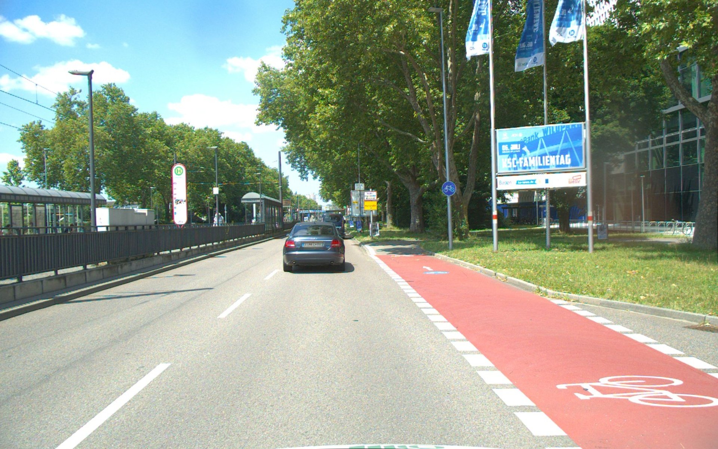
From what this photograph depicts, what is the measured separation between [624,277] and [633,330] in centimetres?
495

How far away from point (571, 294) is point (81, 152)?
229ft

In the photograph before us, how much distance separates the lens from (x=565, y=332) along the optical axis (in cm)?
819

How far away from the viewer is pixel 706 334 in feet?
26.1

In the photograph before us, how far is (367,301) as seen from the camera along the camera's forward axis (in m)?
11.3

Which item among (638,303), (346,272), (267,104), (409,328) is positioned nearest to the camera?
(409,328)

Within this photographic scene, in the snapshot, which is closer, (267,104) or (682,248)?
(682,248)

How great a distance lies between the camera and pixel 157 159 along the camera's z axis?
259 feet

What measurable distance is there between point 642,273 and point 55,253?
40.6 feet

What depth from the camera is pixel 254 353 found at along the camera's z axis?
6872 mm

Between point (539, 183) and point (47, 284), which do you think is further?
point (539, 183)

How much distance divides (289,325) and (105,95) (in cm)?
7956

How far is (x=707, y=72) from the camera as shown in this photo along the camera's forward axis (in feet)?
44.7

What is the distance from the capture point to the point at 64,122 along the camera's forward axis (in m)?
74.1

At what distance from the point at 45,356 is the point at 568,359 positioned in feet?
18.9

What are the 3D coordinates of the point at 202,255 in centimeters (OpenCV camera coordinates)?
(-629, 129, 2344)

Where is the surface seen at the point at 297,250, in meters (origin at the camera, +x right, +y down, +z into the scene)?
(-1.86, 0.80, 16.77)

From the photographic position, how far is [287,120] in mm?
52033

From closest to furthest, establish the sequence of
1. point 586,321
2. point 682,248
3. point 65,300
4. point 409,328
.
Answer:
point 409,328 < point 586,321 < point 65,300 < point 682,248

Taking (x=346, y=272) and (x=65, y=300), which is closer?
(x=65, y=300)

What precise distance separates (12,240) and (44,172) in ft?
239

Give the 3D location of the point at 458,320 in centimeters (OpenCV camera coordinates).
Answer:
(141, 143, 912)

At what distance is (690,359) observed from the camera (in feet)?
21.7
